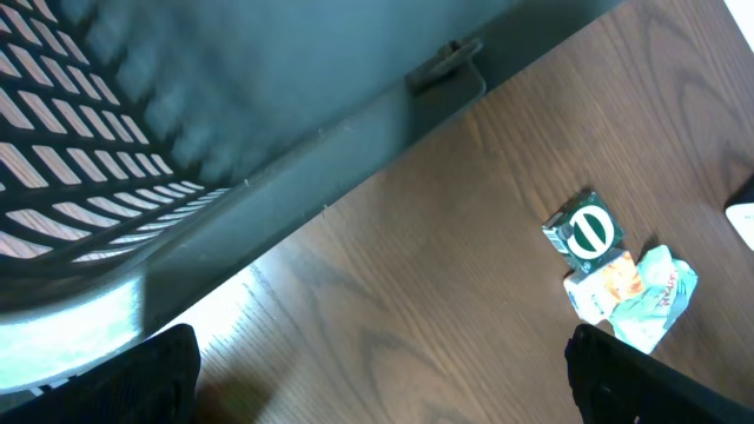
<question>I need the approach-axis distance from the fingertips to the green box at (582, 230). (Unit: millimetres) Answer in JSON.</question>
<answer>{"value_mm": 279}</answer>
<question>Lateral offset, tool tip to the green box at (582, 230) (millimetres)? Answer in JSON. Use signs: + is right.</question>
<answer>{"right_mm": 212}</answer>
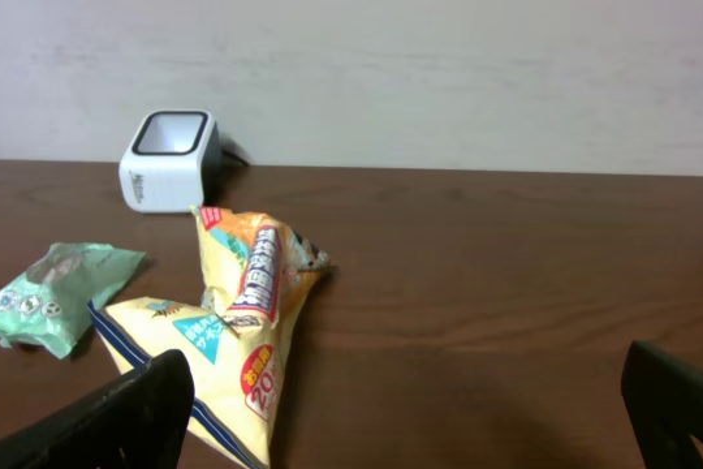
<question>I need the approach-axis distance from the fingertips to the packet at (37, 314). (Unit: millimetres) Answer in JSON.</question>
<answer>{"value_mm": 166}</answer>
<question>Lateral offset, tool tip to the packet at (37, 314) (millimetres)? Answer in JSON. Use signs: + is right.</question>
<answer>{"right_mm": -252}</answer>
